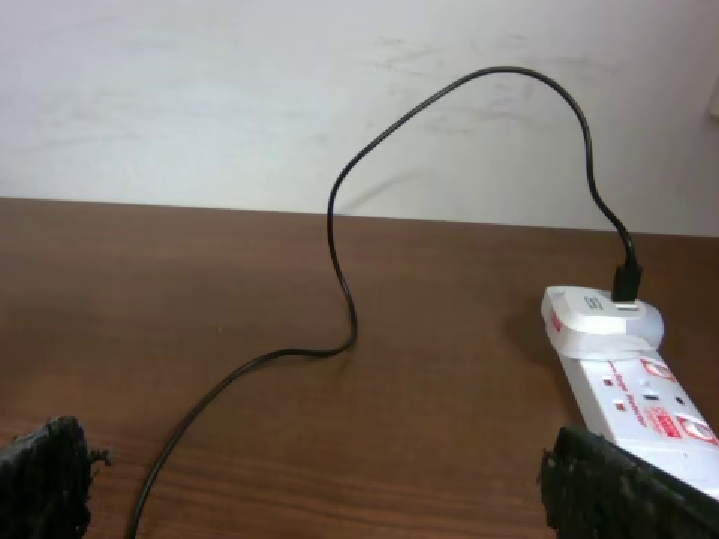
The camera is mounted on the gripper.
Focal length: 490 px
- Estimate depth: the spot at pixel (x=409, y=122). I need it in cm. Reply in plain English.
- The depth of the spot at pixel (x=409, y=122) is 58.9 centimetres.
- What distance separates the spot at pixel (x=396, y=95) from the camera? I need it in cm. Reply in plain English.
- The spot at pixel (x=396, y=95) sits 57.5 centimetres from the camera.
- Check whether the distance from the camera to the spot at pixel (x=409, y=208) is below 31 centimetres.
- Nope
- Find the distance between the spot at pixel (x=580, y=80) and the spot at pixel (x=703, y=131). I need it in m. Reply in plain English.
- The straight-line distance between the spot at pixel (x=580, y=80) and the spot at pixel (x=703, y=131) is 0.153 metres.
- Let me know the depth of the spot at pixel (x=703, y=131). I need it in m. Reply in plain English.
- Relative to the camera, the spot at pixel (x=703, y=131) sits at a depth of 0.577 metres.
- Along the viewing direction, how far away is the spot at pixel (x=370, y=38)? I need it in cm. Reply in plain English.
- The z-distance from the camera to the spot at pixel (x=370, y=38) is 54.9 centimetres.
